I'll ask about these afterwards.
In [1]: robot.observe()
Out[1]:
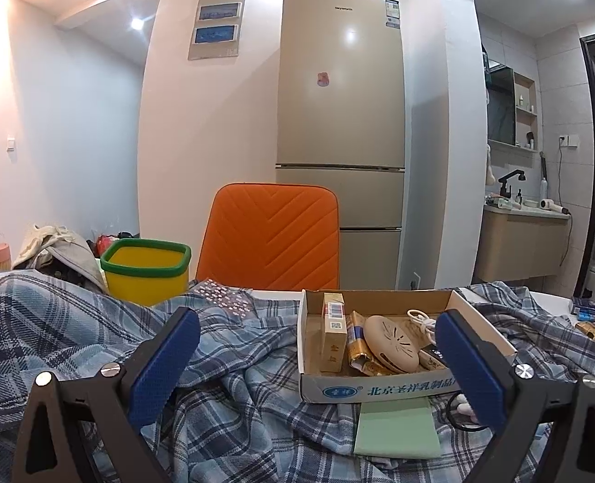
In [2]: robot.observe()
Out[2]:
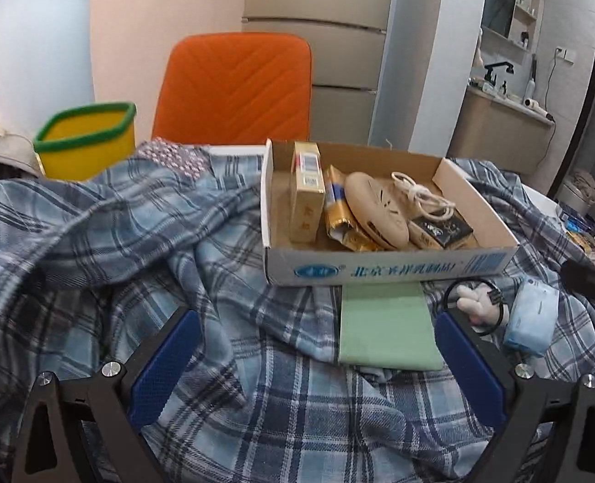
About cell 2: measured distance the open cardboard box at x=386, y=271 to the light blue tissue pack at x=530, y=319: 13.3 cm
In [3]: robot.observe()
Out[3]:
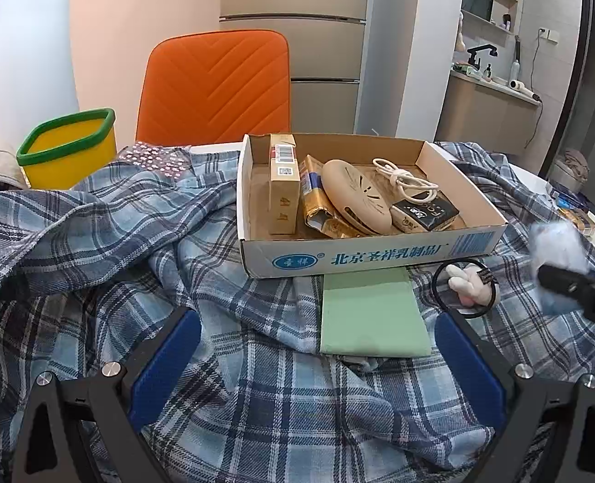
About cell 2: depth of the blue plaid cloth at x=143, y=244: 18.4 cm
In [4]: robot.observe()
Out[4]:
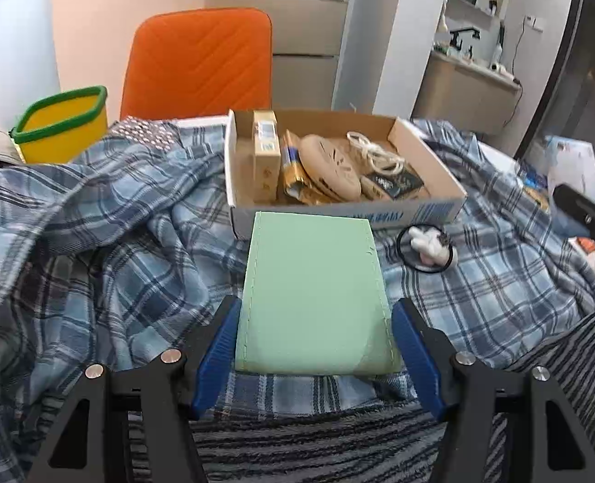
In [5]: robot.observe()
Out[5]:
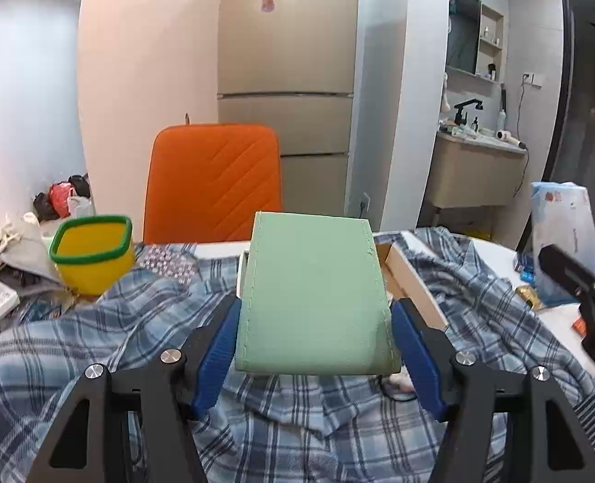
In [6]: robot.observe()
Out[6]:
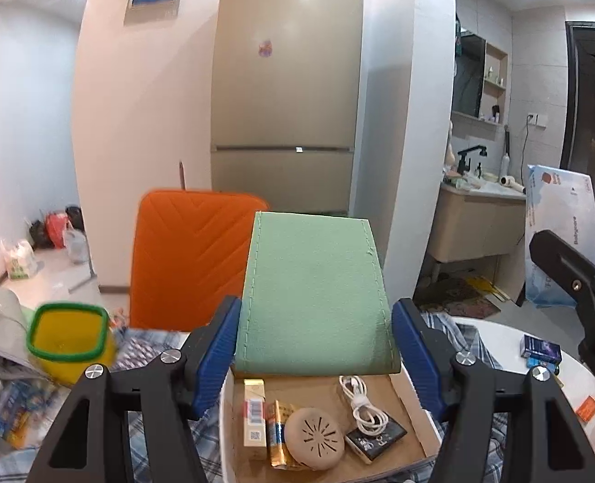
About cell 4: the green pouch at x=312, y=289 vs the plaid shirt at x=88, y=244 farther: the plaid shirt
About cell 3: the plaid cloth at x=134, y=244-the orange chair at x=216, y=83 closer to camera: the plaid cloth
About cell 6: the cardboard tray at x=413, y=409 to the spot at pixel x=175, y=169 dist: 144.9 cm
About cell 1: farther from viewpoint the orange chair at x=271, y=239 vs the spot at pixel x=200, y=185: the spot at pixel x=200, y=185
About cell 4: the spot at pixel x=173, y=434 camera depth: 4.8 cm
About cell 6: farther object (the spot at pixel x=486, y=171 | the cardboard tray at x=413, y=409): the spot at pixel x=486, y=171
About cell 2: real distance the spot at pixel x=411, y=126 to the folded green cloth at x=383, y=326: 122.3 cm
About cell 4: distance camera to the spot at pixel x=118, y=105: 121.4 cm
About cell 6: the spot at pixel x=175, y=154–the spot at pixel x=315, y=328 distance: 145.3 cm
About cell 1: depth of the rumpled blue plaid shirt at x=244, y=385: 23.4 cm
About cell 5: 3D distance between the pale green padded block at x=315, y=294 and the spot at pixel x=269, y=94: 97.1 cm
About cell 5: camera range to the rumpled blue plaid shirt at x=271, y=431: 22.7 cm
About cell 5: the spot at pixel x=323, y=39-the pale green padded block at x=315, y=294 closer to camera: the pale green padded block at x=315, y=294
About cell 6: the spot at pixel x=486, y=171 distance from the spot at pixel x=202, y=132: 189.2 cm
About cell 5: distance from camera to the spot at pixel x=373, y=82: 126.4 cm
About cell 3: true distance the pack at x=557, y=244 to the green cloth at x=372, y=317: 15.9 cm
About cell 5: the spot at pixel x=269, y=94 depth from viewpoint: 91.5 cm
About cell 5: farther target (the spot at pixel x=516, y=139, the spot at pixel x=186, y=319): the spot at pixel x=516, y=139
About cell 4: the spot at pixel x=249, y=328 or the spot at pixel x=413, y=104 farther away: the spot at pixel x=413, y=104
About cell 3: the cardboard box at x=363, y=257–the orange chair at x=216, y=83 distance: 51.7 cm
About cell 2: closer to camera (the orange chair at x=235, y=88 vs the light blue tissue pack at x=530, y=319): the light blue tissue pack
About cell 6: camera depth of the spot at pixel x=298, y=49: 78.2 cm
